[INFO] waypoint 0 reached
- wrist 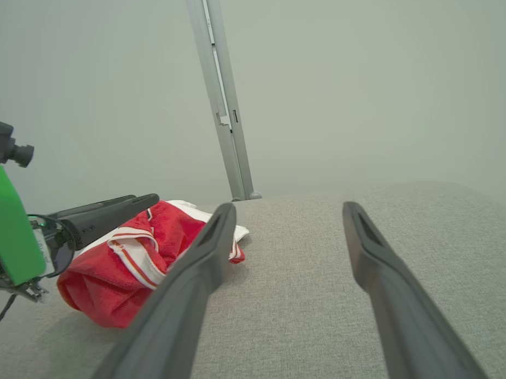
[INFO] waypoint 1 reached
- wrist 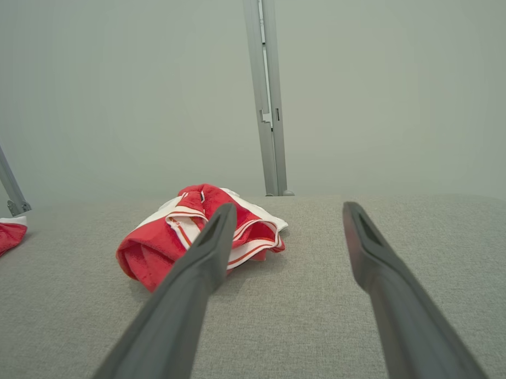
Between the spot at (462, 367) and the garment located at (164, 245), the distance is 27.2 cm.
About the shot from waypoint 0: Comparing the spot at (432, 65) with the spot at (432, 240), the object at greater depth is the spot at (432, 65).
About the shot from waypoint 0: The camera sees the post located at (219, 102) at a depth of 76.8 cm.
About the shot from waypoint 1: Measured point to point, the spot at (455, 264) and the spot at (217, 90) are 71.2 cm apart.
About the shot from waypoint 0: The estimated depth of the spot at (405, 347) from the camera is 5.6 cm.
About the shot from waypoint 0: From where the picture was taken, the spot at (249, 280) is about 32.0 cm away.
